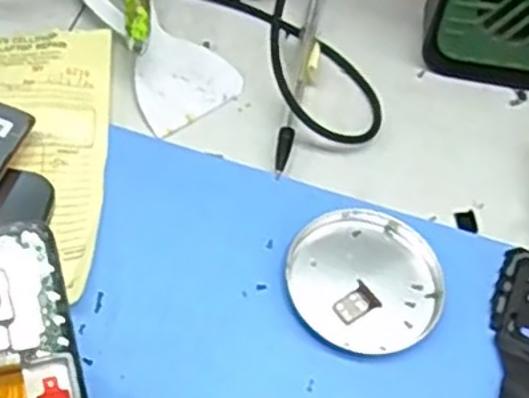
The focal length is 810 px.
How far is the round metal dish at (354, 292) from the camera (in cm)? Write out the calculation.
Edge pixels: (285, 283), (444, 283)
True size ≈ 6.8 cm
Size in pixels = 444 - 285 = 159 px
Depth = focal length · true size / size in pixels = 810 · 6.8 / 159 = 34.6 cm
